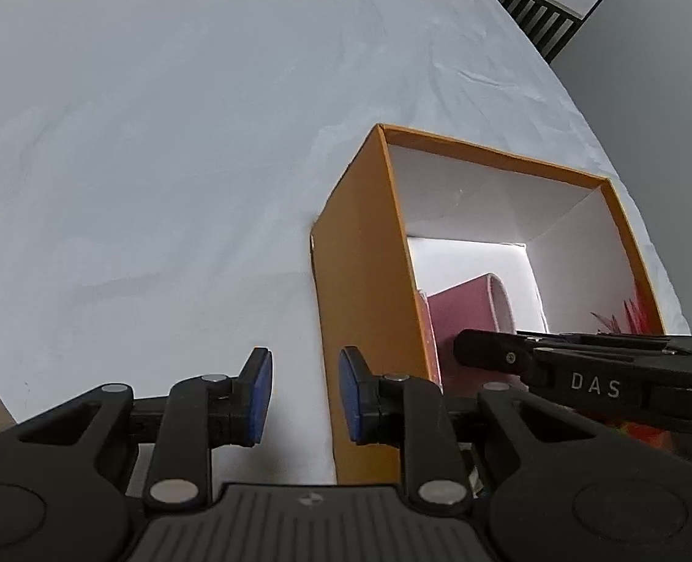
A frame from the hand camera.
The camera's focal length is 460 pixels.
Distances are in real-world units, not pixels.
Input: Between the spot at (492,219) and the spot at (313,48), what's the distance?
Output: I get 24 cm.
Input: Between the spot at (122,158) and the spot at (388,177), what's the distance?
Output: I get 18 cm.
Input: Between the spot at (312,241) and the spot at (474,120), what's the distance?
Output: I get 27 cm.
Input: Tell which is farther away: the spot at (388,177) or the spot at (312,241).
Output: The spot at (312,241), it's more distant.
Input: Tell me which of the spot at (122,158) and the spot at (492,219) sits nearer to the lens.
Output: The spot at (122,158) is closest.
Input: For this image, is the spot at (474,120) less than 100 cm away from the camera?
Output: Yes
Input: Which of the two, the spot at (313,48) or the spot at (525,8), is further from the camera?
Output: The spot at (525,8), it's more distant.
